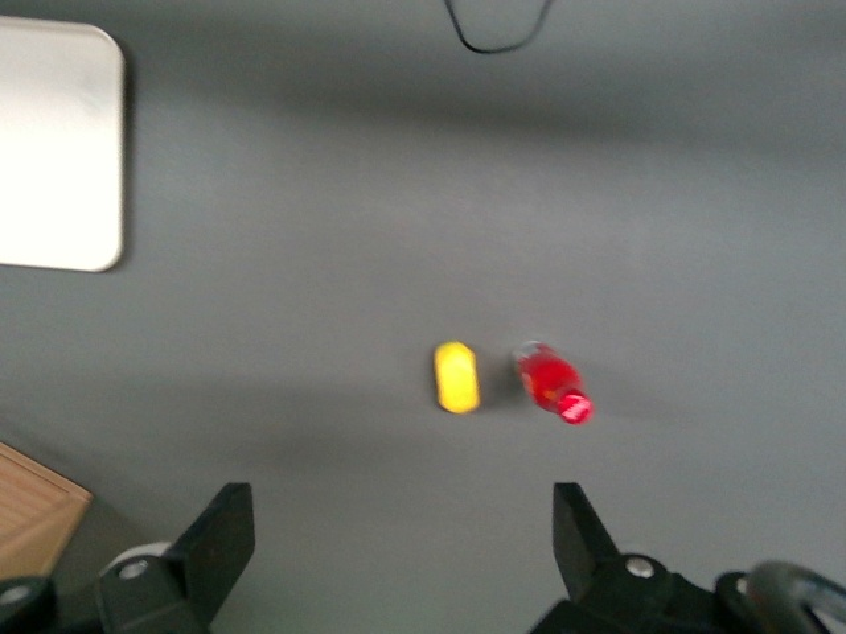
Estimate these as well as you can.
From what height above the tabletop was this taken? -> roughly 58.9 cm
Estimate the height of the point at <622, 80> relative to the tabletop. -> roughly 0.0 cm
